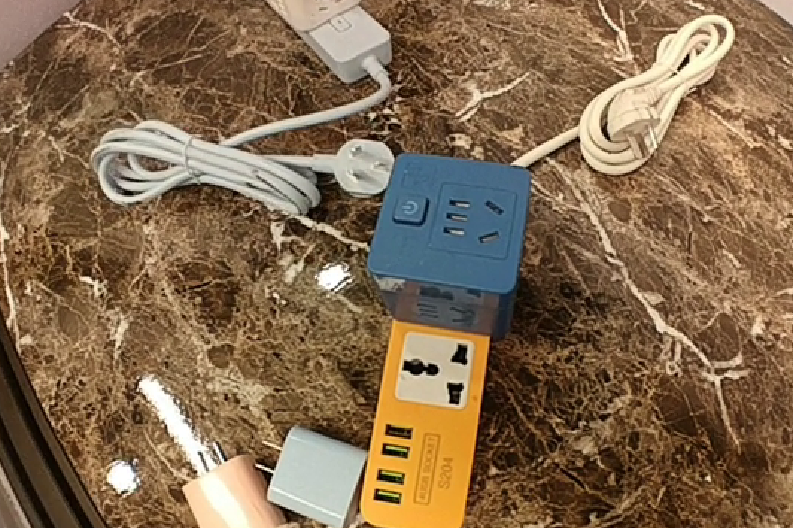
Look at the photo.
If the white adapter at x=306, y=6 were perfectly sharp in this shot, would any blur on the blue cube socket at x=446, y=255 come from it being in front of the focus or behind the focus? in front of the focus
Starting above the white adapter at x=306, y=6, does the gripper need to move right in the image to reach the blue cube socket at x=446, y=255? yes
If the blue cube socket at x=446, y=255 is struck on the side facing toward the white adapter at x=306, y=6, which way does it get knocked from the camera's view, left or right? right
